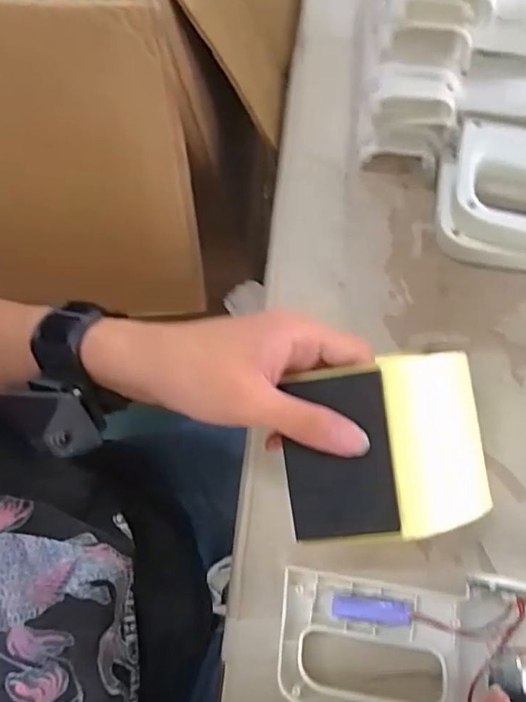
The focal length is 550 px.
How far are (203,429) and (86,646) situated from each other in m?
0.26

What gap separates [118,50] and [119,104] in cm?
3.1

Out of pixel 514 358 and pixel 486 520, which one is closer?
pixel 486 520

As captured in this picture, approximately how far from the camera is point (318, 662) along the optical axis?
337 mm

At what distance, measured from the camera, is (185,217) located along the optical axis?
1.498 feet

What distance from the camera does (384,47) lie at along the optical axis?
0.39 m

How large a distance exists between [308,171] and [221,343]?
0.23m

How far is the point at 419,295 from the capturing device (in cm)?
42.1

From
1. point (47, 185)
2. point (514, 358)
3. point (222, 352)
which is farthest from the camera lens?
point (47, 185)

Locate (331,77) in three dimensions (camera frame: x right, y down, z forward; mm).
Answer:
(65, -222, 491)

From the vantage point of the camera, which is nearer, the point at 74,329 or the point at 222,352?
the point at 222,352

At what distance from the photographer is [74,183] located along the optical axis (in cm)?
44.2

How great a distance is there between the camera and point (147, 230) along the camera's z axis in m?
0.46

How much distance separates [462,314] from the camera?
0.41m

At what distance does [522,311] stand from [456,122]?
0.14 meters

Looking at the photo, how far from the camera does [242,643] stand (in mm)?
359

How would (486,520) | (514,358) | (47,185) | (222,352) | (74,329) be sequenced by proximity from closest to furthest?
1. (222,352)
2. (74,329)
3. (486,520)
4. (514,358)
5. (47,185)

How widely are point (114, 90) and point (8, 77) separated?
0.214 ft

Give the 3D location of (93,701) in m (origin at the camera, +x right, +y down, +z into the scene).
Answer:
(-0.110, 0.237, 0.351)

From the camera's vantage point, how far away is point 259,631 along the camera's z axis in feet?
1.18

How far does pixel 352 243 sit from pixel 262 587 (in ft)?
0.89

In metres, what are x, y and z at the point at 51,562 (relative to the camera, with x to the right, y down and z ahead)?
(-0.137, 0.145, 0.369)

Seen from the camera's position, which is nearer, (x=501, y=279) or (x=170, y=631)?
(x=501, y=279)
